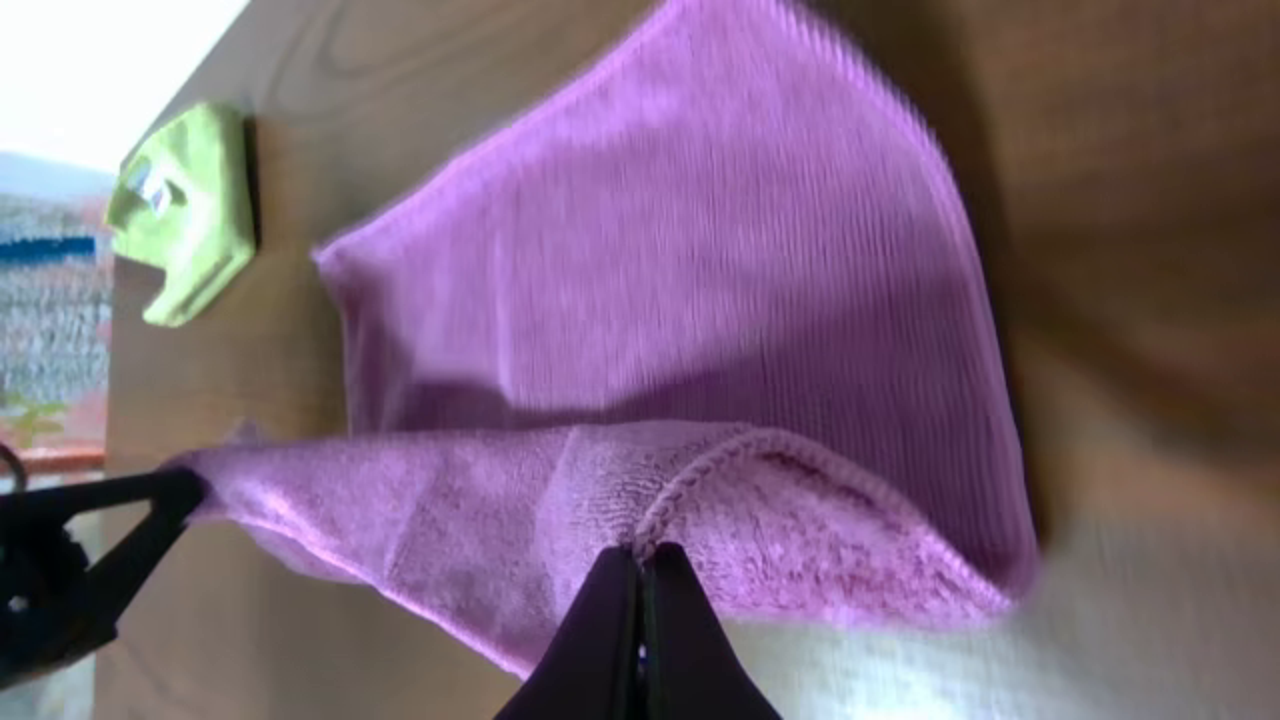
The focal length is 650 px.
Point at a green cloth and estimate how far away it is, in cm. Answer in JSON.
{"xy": [181, 213], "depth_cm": 48.3}
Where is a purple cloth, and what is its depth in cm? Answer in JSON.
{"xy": [673, 353], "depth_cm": 19.2}
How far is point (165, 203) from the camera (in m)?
0.482
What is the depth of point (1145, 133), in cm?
12.4
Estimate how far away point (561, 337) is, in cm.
22.4
